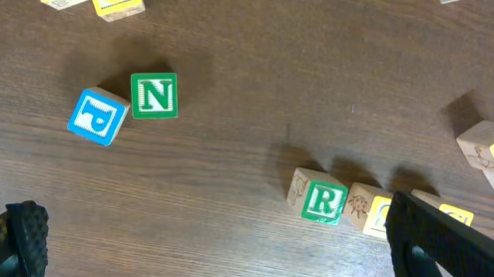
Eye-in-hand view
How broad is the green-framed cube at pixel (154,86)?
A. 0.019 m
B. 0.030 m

B. 0.030 m

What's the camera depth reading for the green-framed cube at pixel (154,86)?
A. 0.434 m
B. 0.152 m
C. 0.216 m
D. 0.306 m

C. 0.216 m

